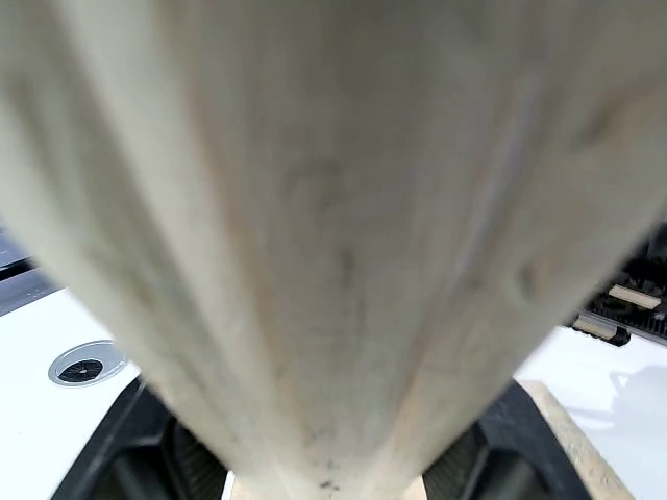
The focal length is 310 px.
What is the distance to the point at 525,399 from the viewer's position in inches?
2.79

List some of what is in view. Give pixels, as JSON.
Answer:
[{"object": "tilted leg", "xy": [334, 239]}]

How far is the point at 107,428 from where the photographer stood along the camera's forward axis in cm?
6.1
